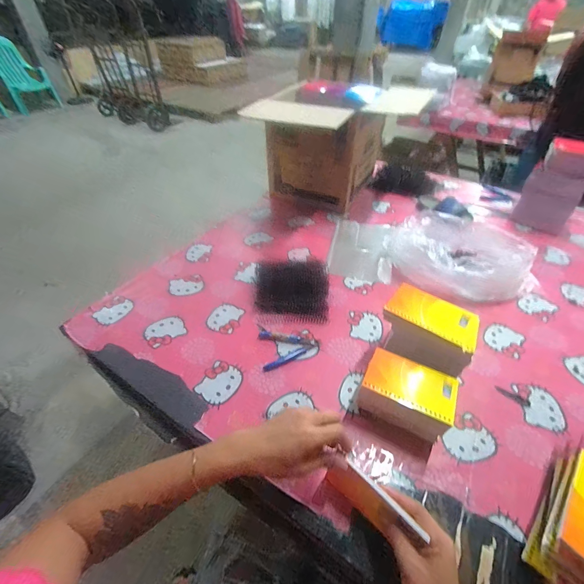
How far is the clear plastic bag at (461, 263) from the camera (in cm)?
74.3
